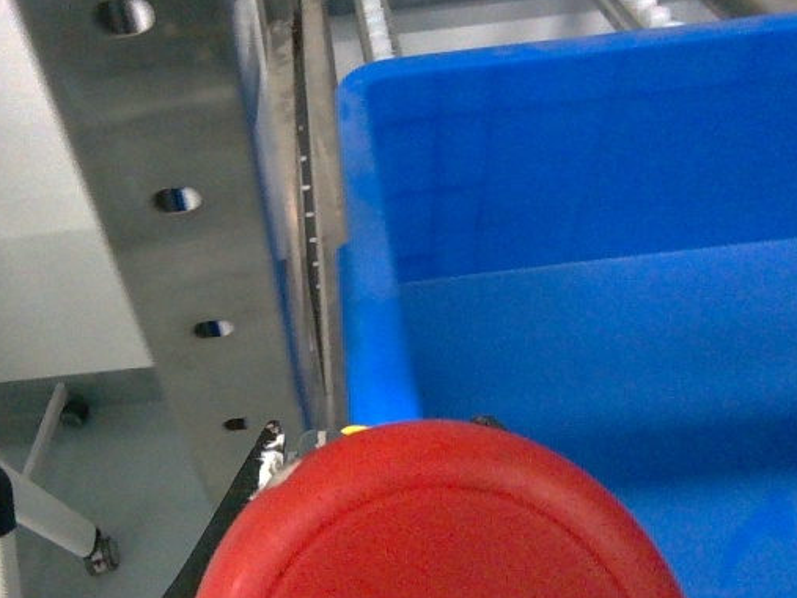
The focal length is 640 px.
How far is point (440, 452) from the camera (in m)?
0.072
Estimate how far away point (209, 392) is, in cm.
22.7
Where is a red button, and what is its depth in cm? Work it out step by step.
Position in the image: (428, 553)
Edges: (220, 542), (651, 542)
Span in pixels = 651 - 220 = 431 px
Physical span ≈ 4.8 cm
Distance from the camera = focal length · physical span / span in pixels = 640 · 4.8 / 431 = 7.1 cm
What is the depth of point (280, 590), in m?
0.064
